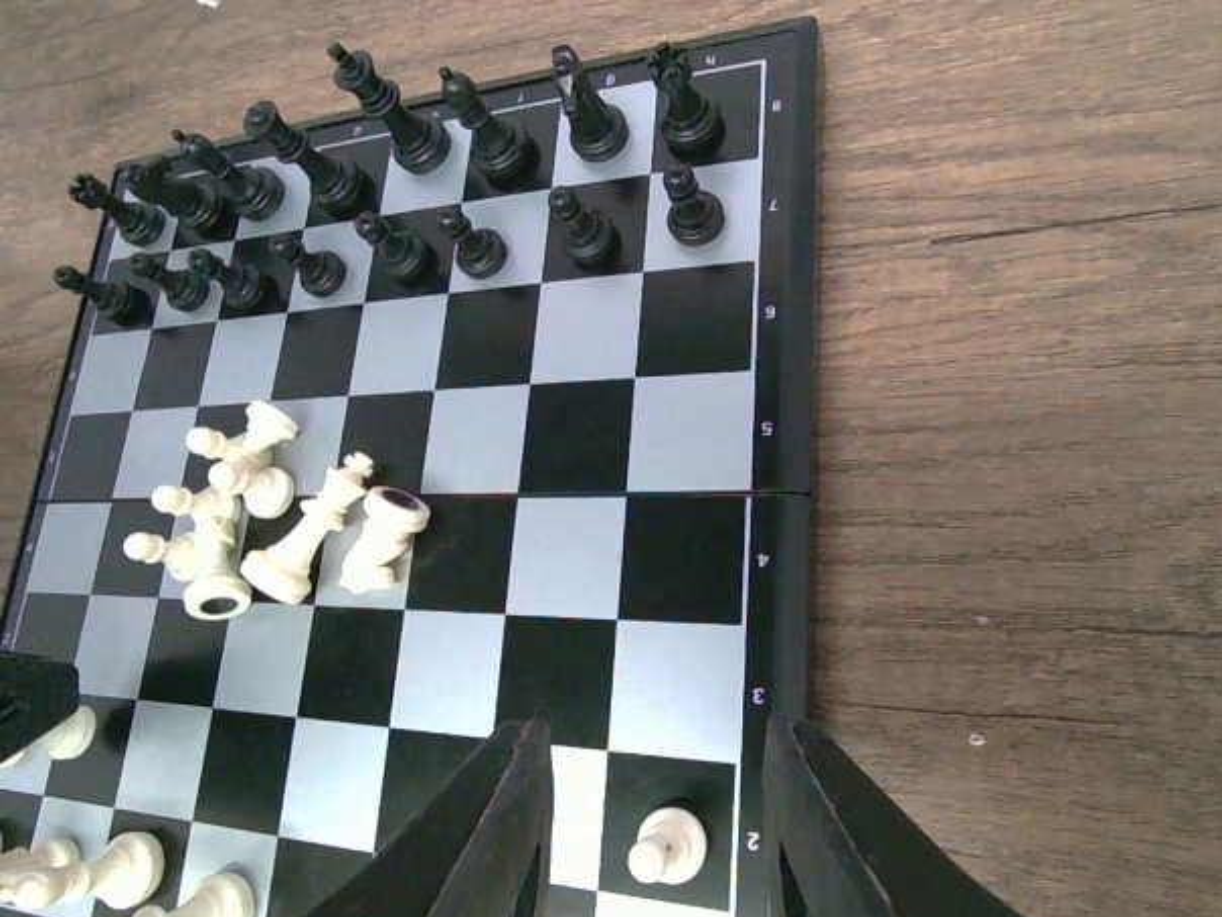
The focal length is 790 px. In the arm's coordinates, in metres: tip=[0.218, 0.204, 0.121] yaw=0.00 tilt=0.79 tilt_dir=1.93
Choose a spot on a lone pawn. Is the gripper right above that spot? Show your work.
Lone pawn: pixel (658, 841)
Where the gripper would land: (806, 747)
Error right in the picture: about -0.026 m
Error up in the picture: about -0.018 m
Picture right, in the arm's axes = (cos(yaw), sin(yaw)) = (cos(0.00), sin(0.00)) = (1.000, 0.000)
Picture up, in the arm's axes = (-sin(yaw), cos(yaw)) = (0.000, 1.000)
Move = error right * picture right + error up * picture up = -0.026 * (1.000, 0.000) + (-0.018) * (0.000, 1.000) = (-0.026, -0.018) m
New position = tip + move = (0.218, 0.204) + (-0.026, -0.018) = (0.192, 0.186) m
Length of the move = sqrt((-0.026)^2 + (-0.018)^2) = 0.032 m
Lined up (within 0.02 m)? 0.032 >= 0.02, so no
